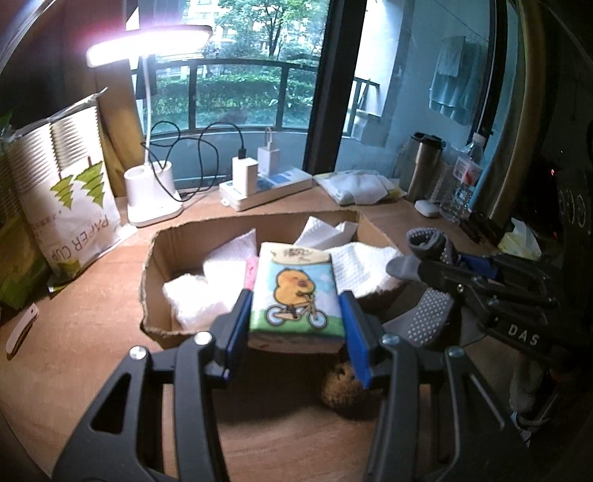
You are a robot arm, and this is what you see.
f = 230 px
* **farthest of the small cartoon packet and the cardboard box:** the cardboard box
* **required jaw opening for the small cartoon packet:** 43 mm
